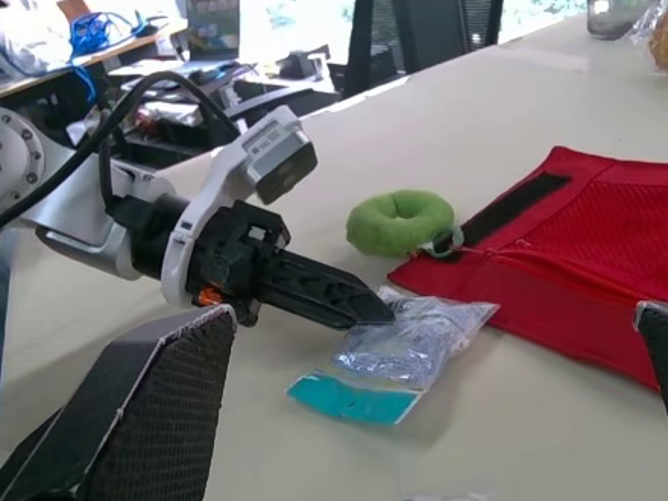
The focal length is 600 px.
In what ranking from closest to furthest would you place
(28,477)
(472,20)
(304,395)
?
(28,477) → (304,395) → (472,20)

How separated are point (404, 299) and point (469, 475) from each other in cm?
12.2

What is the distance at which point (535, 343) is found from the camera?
0.284m

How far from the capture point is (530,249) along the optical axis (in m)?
0.339

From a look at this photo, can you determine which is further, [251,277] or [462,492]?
[251,277]

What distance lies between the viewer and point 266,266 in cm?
32.1

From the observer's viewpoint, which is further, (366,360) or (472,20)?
(472,20)

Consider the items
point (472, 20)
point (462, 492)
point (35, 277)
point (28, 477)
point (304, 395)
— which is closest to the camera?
point (28, 477)

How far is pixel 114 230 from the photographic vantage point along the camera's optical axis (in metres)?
0.328

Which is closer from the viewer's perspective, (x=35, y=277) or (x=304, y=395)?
(x=304, y=395)

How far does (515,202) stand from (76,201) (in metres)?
0.266

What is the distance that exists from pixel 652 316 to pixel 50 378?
36.3 centimetres

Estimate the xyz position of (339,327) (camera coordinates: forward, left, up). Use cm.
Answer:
(31.7, -0.3, -4.1)

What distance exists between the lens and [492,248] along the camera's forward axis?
0.350 m

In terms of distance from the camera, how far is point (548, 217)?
0.365m

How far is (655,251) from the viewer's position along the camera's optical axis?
30.2cm

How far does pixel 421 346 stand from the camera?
0.291 metres

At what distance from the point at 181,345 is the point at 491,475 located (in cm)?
18.5

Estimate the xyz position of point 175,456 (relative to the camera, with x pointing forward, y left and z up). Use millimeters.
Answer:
(75, 20, -26)

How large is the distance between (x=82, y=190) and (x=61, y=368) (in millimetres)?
121

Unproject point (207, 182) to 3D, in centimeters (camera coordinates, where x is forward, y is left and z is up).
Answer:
(32.8, 6.8, 3.6)

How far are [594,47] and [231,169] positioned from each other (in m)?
0.515

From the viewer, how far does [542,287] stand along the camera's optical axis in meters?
0.306
